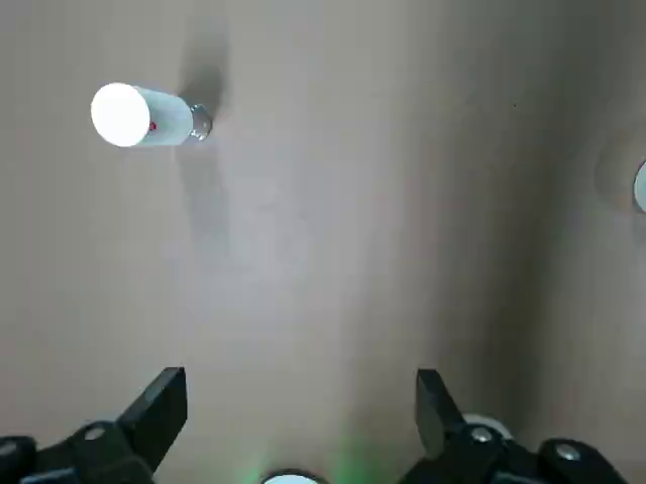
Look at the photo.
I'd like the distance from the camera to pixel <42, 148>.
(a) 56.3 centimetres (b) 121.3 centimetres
(a)
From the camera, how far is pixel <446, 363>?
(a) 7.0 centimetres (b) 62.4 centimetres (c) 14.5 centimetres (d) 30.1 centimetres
(b)
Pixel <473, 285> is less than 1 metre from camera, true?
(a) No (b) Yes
(b)
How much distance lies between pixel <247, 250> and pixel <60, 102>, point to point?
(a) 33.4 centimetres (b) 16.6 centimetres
(a)
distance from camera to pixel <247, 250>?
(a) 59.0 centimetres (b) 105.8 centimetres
(a)
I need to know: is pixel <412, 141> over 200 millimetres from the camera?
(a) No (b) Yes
(b)
